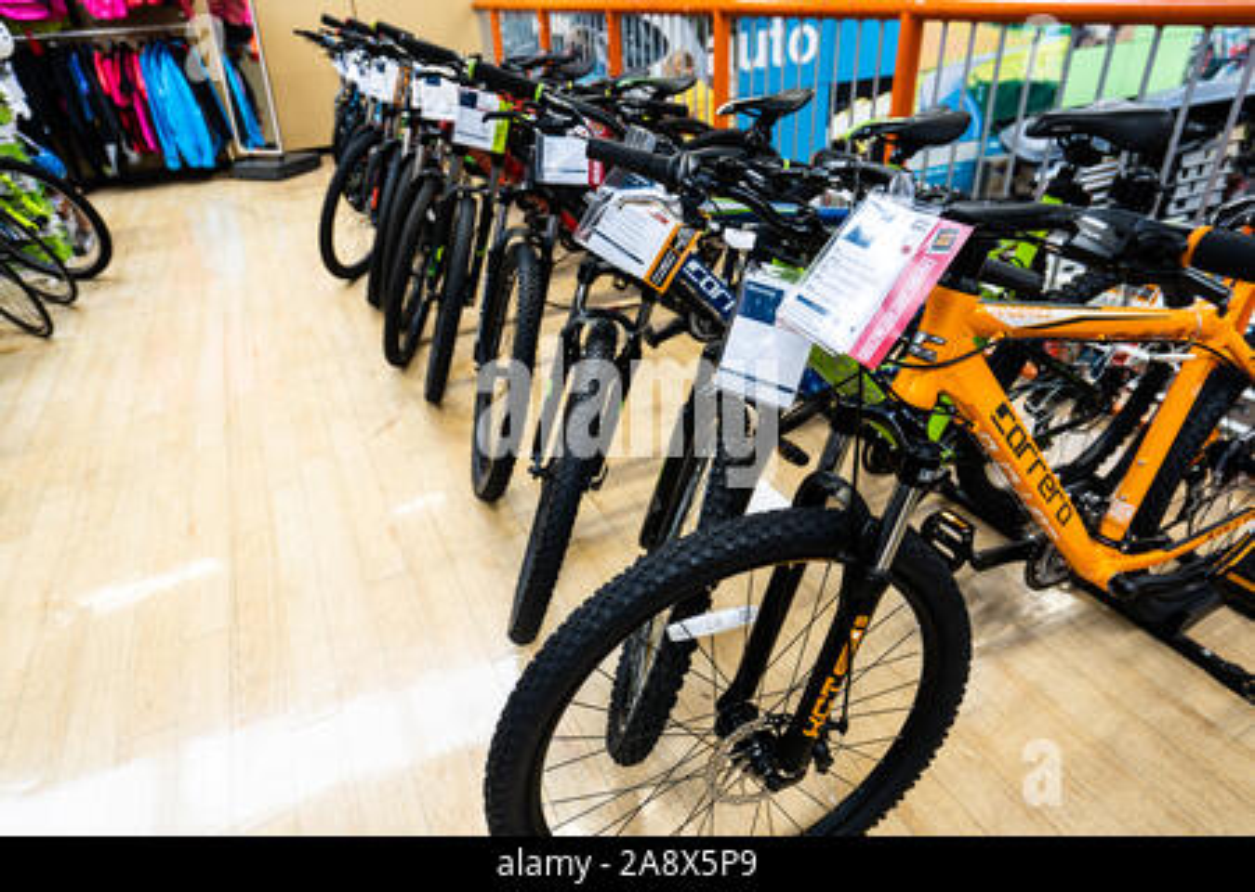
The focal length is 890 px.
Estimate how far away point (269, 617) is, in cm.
194.9
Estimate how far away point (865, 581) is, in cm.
127.5
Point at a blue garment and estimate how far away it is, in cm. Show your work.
Pixel: (177, 112)
Endpoints: (151, 45), (202, 168)
Size in pixels = √((202 - 151)² + (168 - 45)²) = 133 px
Real size ≈ 73.5 cm
Depth = focal length · real size / size in pixels = 890 · 73.5 / 133 = 491.8 cm
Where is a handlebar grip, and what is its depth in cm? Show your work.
Pixel: (637, 160)
Endpoints: (589, 146), (679, 174)
Size in pixels = √((679 - 589)² + (174 - 146)²) = 94 px
Real size ≈ 14.3 cm
Depth = focal length · real size / size in pixels = 890 · 14.3 / 94 = 135.4 cm
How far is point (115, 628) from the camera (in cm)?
193.5
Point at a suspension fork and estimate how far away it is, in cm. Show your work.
Pixel: (846, 617)
Endpoints: (768, 781), (902, 472)
Size in pixels = √((902 - 768)² + (781 - 472)²) = 337 px
Real size ≈ 50.1 cm
Depth = focal length · real size / size in pixels = 890 · 50.1 / 337 = 132.3 cm
